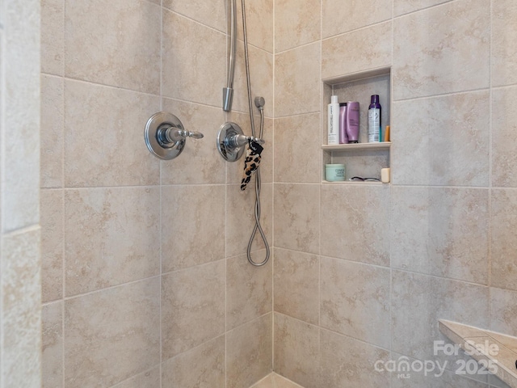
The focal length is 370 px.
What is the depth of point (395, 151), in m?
1.413
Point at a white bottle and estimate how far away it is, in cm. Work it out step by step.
Position in the image: (333, 122)
Endpoints: (333, 145), (334, 95)
Size in pixels = sqrt((334 - 333)^2 + (145 - 95)^2) = 50 px
Actual size ≈ 21.3 cm
Distance = focal length * actual size / size in pixels = 370 * 21.3 / 50 = 157.6 cm
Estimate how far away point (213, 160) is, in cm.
150.8
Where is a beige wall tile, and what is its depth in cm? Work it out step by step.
Position in the image: (52, 244)
Endpoints: (52, 190), (52, 300)
Size in pixels = 300 - 190 = 110 px
Actual size ≈ 31.8 cm
Distance = focal length * actual size / size in pixels = 370 * 31.8 / 110 = 107.0 cm
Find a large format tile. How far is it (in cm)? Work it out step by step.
Position in the image: (52, 132)
Endpoints: (51, 187), (52, 76)
Size in pixels = sqrt((52 - 51)^2 + (187 - 76)^2) = 111 px
Actual size ≈ 31.9 cm
Distance = focal length * actual size / size in pixels = 370 * 31.9 / 111 = 106.3 cm
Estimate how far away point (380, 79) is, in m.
1.515
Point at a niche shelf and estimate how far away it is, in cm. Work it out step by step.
Position in the image: (363, 149)
Endpoints: (355, 183), (362, 72)
Size in pixels = sqrt((362 - 355)^2 + (183 - 72)^2) = 111 px
Actual size ≈ 47.3 cm
Distance = focal length * actual size / size in pixels = 370 * 47.3 / 111 = 157.7 cm
